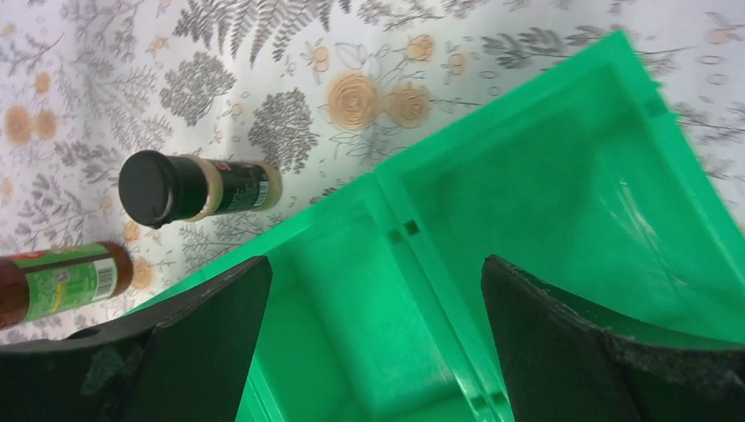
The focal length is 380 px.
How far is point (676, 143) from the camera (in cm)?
14.9
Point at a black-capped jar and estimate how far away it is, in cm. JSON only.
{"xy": [187, 188], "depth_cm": 20.2}
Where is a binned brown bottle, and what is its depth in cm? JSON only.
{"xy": [55, 280], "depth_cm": 28.3}
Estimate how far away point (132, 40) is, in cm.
32.5
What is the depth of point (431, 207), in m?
0.252
